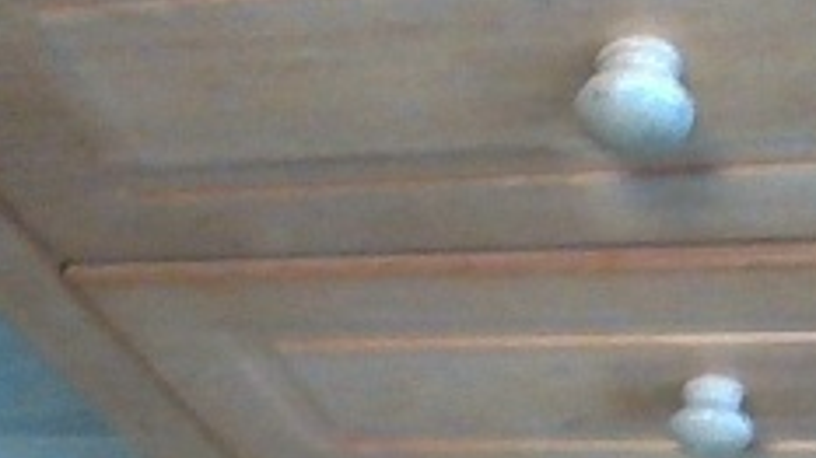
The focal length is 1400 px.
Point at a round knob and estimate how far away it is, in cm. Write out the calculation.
Location: (639, 106)
Opposite edges: (617, 40), (647, 151)
Apparent span = sqrt((647 - 617)^2 + (151 - 40)^2) = 115 px
Real span: about 2.4 cm
Distance = focal length * real span / apparent span = 1400 * 2.4 / 115 = 29.2 cm
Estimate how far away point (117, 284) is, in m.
0.414
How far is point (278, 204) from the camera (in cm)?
36.5
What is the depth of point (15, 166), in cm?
36.5
